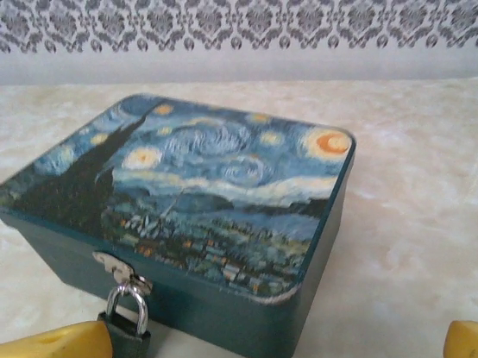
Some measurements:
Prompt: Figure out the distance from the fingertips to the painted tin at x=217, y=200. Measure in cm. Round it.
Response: About 9 cm straight-line.

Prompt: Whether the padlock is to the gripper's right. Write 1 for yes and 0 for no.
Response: 0

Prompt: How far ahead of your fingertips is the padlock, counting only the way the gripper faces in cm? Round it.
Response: Close to 6 cm.

